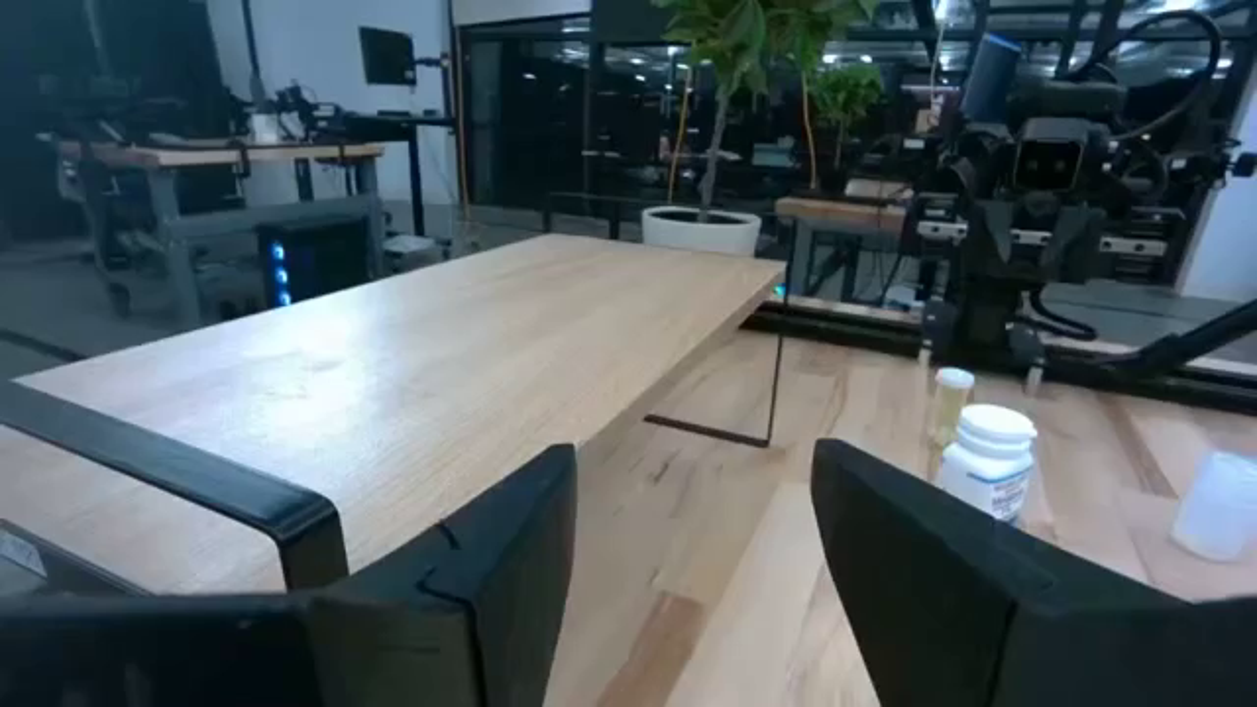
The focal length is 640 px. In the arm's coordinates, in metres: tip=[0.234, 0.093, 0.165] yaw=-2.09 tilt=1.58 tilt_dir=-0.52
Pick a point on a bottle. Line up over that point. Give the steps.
Bottle: at (988, 458)
Where the gripper would land: (679, 630)
Gap right in the picture ≈ 0.197 m
Gap up in the picture ≈ 0.229 m
Picture right, in the arm's axes = (cos(yaw), sin(yaw)) = (cos(-2.09), sin(-2.09)) = (-0.496, -0.868)
Picture up, in the arm's axes = (-sin(yaw), cos(yaw)) = (0.868, -0.496)
Move = gap right · picture right + gap up · picture up = 0.197 · (-0.496, -0.868) + 0.229 · (0.868, -0.496) = (0.101, -0.285) m
New position = tip + move = (0.234, 0.093) + (0.101, -0.285) = (0.335, -0.192) m
Distance to move = √(0.101² + (-0.285)²) = 0.302 m
Lined up before the move (within 0.02 m)? 0.302 ≥ 0.02, so no
